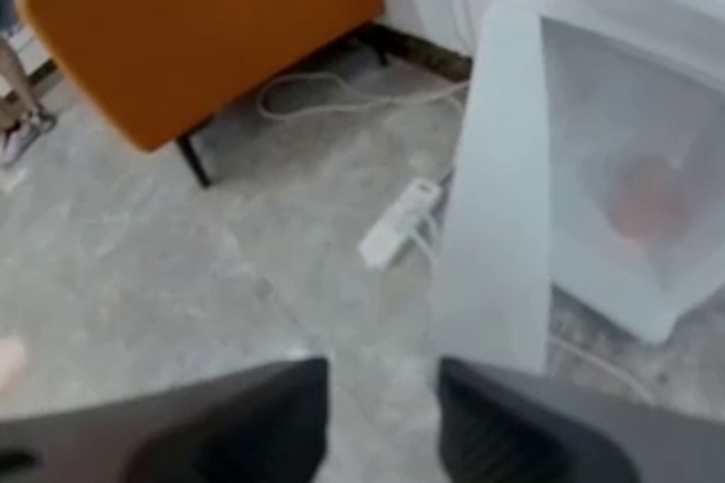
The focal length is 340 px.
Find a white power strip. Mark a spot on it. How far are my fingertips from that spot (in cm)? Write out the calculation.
Where the fingertips would meet: pixel (359, 355), depth ≈ 10.7 cm
White power strip: pixel (420, 201), depth ≈ 58.8 cm
Forward = object depth − fingertip depth = 58.8 − 10.7 = 48.1 cm
Right of the fingertips ≈ 7.4 cm
Down from the fingertips ≈ -4.0 cm
Straight-line distance = √(forward² + right² + down²) = √(48.1² + 7.4² + (-4.0)²) = 48.8 cm
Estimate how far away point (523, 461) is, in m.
0.060
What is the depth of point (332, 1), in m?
0.706
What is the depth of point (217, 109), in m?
0.671
